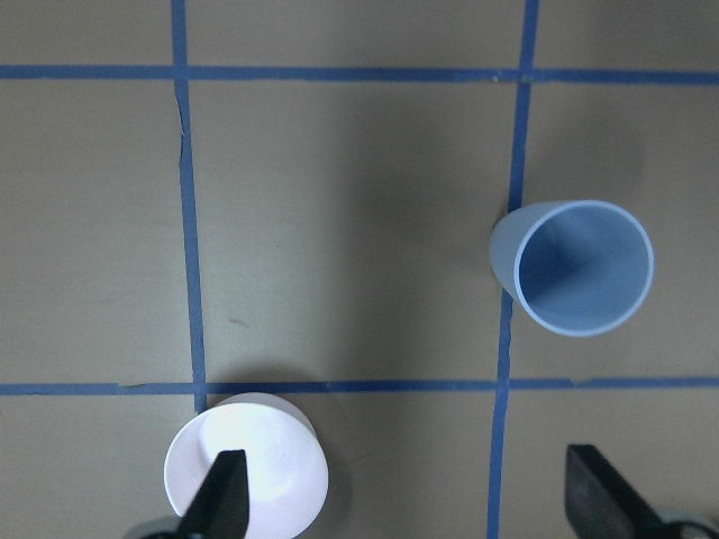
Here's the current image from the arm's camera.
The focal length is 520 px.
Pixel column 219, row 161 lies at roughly 37.8 cm from the camera.
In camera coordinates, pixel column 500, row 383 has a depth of 41.5 cm.
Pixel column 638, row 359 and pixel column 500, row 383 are 11.1 cm apart.
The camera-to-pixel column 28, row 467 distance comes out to 42.2 cm.
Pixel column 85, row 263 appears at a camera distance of 39.1 cm.
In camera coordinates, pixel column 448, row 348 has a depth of 40.9 cm.
